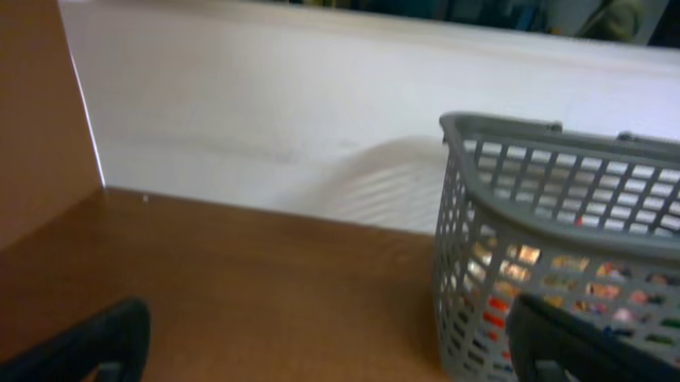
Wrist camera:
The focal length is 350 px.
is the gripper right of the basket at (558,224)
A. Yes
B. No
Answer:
B
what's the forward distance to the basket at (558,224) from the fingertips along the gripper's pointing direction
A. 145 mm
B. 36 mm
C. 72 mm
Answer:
A
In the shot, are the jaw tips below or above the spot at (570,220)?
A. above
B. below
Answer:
B
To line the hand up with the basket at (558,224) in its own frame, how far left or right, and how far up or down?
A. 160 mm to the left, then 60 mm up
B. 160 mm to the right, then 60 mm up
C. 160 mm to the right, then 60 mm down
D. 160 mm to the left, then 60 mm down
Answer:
C
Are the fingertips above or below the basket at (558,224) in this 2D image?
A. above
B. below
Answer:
B
